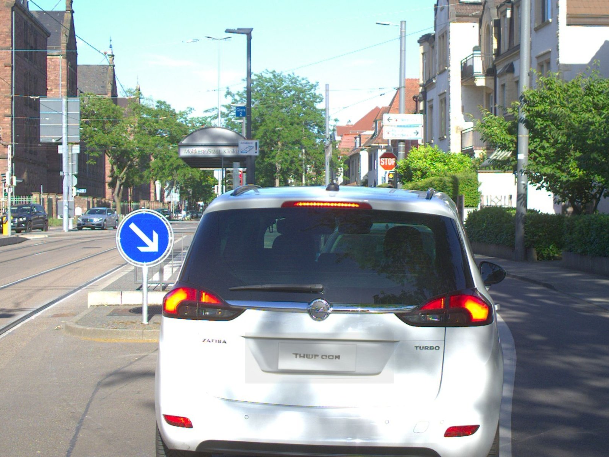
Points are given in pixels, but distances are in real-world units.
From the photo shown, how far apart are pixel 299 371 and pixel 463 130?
6127 cm

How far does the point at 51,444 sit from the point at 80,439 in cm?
29

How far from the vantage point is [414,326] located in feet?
20.5

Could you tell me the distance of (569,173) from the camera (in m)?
34.3

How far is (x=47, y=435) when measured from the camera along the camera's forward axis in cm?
861

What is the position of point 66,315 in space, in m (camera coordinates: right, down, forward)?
(-3.26, 1.19, 17.85)

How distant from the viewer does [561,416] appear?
9817 millimetres

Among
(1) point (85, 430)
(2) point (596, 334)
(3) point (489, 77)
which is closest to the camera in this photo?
(1) point (85, 430)

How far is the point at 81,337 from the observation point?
14.8 meters

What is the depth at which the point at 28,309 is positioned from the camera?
62.1 ft

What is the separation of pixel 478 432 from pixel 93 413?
13.8 ft

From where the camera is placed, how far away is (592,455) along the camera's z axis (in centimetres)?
833

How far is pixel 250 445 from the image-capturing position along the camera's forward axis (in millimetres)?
6193

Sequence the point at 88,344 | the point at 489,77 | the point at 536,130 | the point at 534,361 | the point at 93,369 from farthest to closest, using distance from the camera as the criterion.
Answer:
1. the point at 489,77
2. the point at 536,130
3. the point at 88,344
4. the point at 534,361
5. the point at 93,369

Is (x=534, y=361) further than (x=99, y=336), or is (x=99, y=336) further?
(x=99, y=336)

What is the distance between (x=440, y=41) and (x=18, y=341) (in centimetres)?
6221

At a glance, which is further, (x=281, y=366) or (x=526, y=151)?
(x=526, y=151)

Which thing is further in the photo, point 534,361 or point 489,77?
point 489,77

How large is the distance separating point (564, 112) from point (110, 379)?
2034 cm

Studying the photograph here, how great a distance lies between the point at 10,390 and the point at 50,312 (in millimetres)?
7941

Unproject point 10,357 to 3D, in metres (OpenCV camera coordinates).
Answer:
(-2.95, 1.28, 13.08)

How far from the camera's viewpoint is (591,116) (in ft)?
101

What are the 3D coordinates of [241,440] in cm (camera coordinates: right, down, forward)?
(-30, 101, 624)
